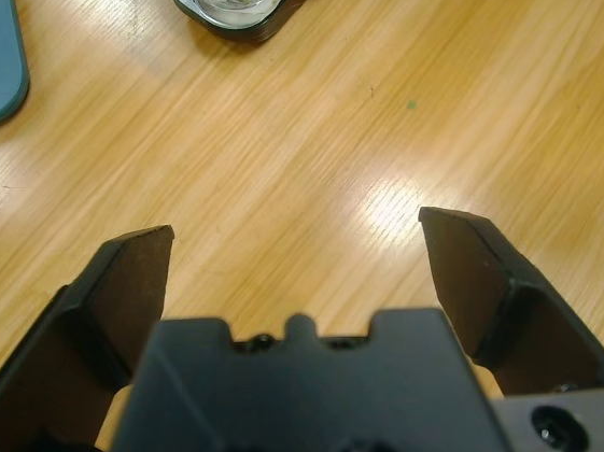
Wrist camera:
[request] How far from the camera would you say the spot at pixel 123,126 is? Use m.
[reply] 0.238 metres
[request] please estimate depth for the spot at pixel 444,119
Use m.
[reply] 0.253 metres
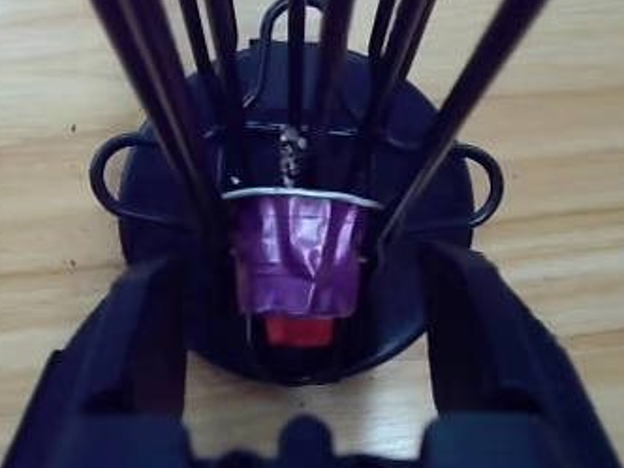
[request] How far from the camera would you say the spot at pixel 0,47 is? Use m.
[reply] 0.191 metres
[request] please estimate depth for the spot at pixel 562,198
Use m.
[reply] 0.188 metres
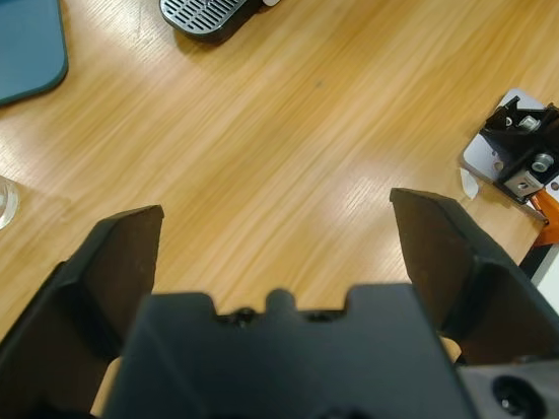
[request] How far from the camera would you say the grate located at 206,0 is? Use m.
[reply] 0.344 metres
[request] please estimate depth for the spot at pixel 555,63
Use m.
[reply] 0.357 metres
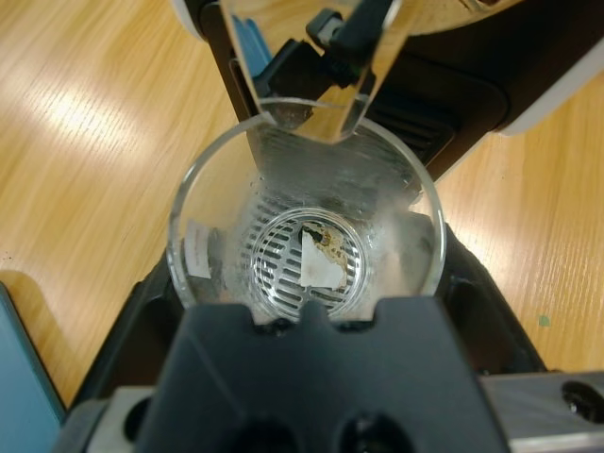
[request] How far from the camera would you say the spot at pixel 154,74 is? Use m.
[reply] 0.213 metres
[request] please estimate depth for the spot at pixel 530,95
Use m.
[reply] 0.063 metres
